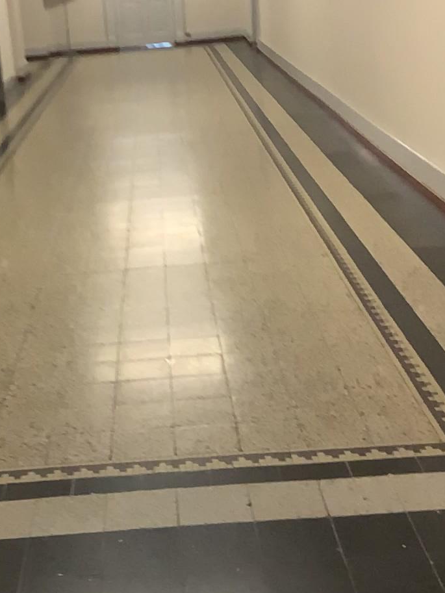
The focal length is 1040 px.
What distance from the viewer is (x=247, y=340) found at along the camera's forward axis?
414 centimetres

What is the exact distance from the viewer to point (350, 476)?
121 inches

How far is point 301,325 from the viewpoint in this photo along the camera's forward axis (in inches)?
169

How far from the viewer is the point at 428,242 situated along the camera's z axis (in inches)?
200

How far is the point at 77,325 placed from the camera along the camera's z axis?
4339 mm

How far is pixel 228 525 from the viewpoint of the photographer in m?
2.85

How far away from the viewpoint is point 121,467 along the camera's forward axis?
3.17 m
